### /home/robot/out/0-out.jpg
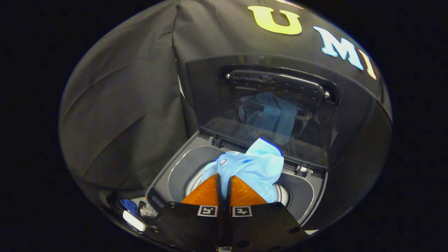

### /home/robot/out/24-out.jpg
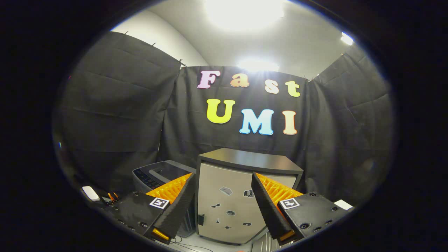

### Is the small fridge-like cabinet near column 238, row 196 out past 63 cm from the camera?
No.

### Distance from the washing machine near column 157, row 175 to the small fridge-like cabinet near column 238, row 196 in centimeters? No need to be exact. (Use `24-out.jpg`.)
49 cm.

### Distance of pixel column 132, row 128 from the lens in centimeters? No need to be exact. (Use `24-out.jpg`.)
82 cm.

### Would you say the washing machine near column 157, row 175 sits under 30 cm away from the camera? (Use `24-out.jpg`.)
No.

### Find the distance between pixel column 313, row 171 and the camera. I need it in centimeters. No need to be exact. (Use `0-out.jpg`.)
22 cm.

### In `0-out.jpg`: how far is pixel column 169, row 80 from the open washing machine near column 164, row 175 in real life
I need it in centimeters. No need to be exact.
57 cm.

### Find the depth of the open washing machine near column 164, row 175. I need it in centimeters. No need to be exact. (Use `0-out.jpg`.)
27 cm.

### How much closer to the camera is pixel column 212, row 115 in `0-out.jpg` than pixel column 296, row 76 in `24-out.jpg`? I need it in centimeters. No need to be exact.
94 cm.

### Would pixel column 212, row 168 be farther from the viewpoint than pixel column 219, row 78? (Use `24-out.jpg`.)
No.

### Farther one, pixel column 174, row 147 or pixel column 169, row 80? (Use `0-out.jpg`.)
Pixel column 174, row 147.

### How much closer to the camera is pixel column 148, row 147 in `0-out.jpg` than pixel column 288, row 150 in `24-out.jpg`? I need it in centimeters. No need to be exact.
47 cm.

